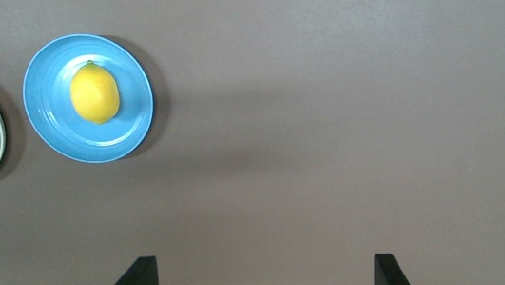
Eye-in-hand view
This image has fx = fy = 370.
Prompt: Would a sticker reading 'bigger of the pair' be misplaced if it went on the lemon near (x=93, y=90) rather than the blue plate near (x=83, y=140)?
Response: yes

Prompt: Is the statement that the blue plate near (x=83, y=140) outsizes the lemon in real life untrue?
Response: no

